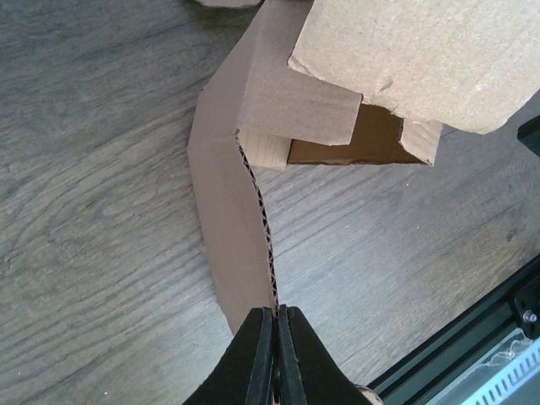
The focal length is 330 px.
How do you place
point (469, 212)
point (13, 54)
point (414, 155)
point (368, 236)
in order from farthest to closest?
1. point (469, 212)
2. point (368, 236)
3. point (13, 54)
4. point (414, 155)

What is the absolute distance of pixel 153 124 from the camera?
0.281 meters

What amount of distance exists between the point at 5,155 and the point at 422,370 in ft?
1.488

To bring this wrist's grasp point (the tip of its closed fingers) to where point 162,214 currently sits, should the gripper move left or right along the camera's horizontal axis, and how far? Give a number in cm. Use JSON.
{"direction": "left", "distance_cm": 9.7}

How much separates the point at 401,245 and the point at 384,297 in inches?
2.29

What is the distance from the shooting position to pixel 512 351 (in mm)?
402

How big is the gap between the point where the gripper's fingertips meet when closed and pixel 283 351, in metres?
0.029

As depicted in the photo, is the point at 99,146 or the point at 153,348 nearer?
the point at 99,146

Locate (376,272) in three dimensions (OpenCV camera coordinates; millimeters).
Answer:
(109, 72, 350)

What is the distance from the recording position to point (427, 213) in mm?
363

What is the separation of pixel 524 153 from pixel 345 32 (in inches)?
16.68

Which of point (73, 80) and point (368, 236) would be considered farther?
point (368, 236)

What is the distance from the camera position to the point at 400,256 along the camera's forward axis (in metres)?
0.357

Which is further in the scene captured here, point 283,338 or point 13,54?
point 13,54

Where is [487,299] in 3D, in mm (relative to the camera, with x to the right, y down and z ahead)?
(258, 114, 394)

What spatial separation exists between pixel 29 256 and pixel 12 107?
4.61 inches

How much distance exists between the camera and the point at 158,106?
281mm

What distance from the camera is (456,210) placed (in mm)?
374

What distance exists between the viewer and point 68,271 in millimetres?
269

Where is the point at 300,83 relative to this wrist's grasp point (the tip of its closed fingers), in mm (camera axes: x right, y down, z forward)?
(8, -75, 14)

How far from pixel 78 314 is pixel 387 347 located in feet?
1.006

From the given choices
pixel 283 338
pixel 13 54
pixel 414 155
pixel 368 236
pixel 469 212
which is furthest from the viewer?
pixel 469 212

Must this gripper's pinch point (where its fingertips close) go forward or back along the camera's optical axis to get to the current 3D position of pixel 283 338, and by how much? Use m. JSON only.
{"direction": "back", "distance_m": 0.024}

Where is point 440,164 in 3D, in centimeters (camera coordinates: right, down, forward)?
(18.5, -4.5, 36.4)

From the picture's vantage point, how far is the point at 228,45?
294 mm

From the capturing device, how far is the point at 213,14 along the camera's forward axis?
289 millimetres

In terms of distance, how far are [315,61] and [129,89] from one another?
23.3 cm
